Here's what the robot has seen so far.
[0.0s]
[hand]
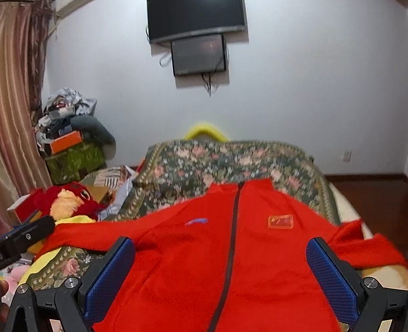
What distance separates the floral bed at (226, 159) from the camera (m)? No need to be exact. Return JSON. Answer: {"estimate_m": 0.8}
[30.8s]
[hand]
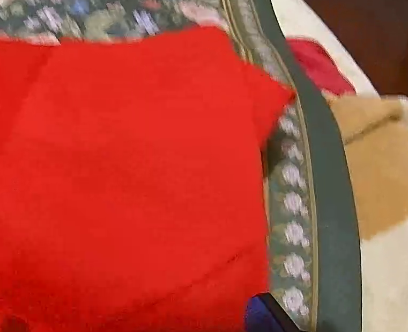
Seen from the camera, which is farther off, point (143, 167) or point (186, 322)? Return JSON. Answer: {"estimate": "point (143, 167)"}
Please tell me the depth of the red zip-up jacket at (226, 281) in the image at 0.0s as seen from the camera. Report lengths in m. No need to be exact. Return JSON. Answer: {"estimate_m": 0.3}
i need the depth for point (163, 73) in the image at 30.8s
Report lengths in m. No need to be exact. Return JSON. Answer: {"estimate_m": 0.2}
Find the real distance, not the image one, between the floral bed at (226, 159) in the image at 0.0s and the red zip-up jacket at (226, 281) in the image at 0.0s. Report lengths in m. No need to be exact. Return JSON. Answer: {"estimate_m": 0.6}
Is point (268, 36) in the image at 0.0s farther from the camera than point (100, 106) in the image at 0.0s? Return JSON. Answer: {"estimate": false}
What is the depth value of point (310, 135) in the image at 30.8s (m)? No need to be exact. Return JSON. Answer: {"estimate_m": 0.2}
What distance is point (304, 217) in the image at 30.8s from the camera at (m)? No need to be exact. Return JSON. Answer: {"estimate_m": 0.2}
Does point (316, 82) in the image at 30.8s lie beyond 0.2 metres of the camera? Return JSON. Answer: {"estimate": true}
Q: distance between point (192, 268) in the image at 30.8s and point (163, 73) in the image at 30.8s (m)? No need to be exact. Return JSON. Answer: {"estimate_m": 0.1}
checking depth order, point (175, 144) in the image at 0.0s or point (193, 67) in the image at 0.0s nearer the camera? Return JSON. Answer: {"estimate": "point (175, 144) in the image at 0.0s"}
